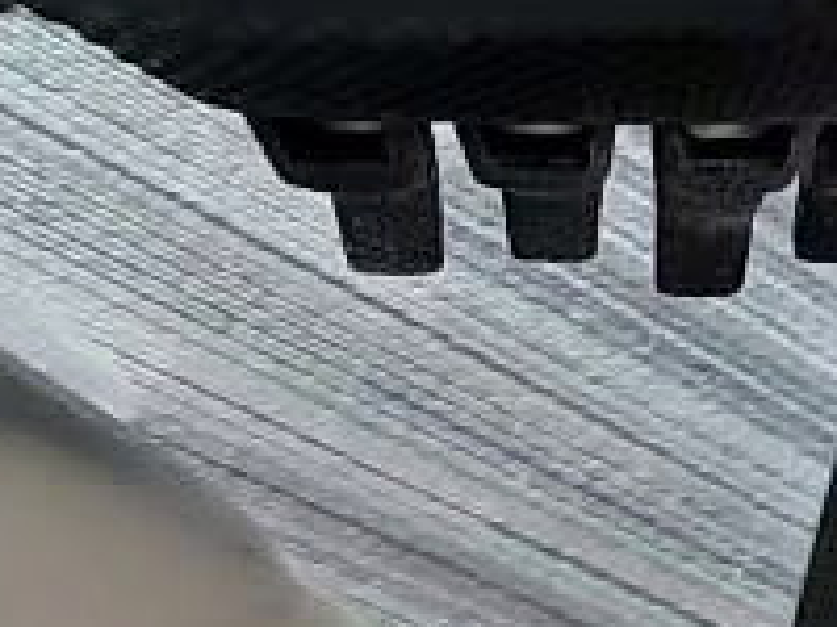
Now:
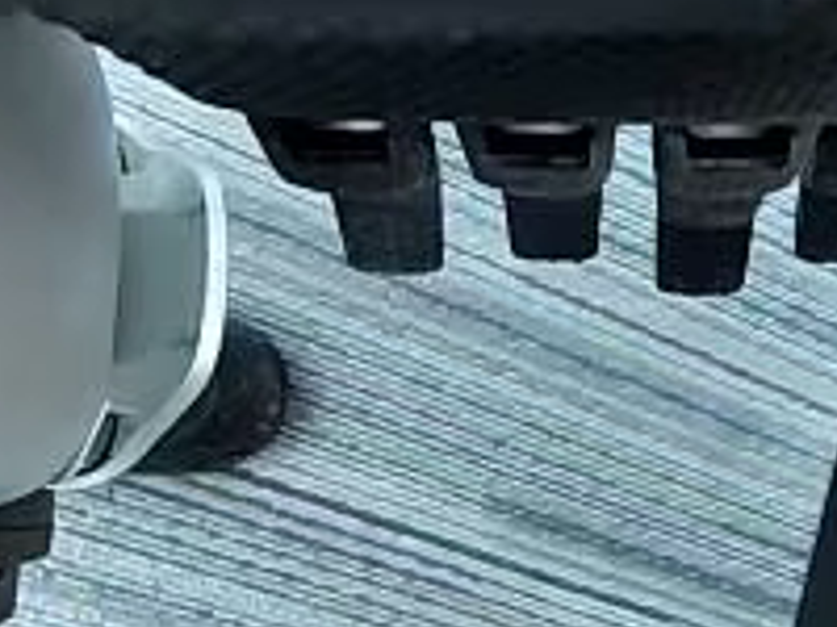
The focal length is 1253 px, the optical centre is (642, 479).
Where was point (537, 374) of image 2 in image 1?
[503, 624]
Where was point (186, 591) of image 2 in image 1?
out of view
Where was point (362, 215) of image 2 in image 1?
on the gripper
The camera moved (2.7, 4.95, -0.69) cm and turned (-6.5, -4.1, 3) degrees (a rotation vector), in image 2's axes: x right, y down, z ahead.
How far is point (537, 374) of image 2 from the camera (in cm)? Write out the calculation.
Same point in image 1: (503, 624)
Lens distortion: small
Without the rotation = (503, 624) rotated by (6.5, 4.1, -3) degrees = (598, 485)
Disparity in y = 485 - 374 = 111 px
Pixels from centre = 485 - 479 = 6 px
Depth = (focal length · move down - pixels from centre · move ahead) / disparity = (1253 · 4.95 - 6 · (-0.69)) / 111 = (6202.35 - (-4.14)) / 111 = 6206.49 / 111 = 55.9 cm
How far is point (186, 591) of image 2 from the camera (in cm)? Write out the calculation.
Same point in image 1: out of view, so can't triangulate
Depth by eye ≈ 50.3 cm
